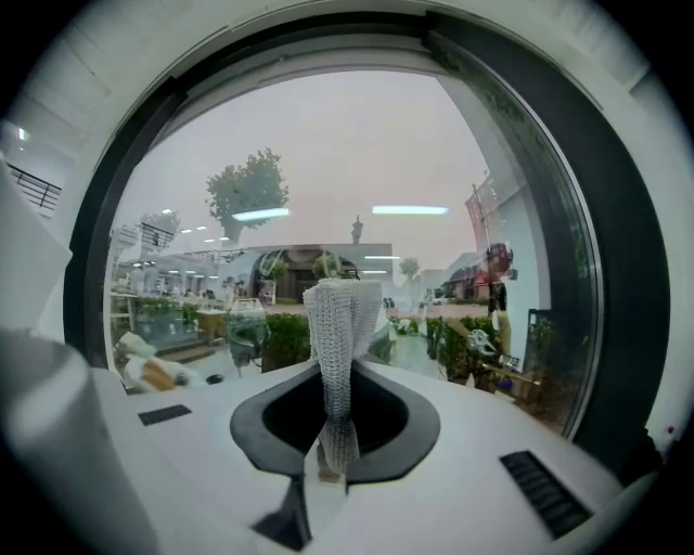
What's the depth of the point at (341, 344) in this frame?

239 mm

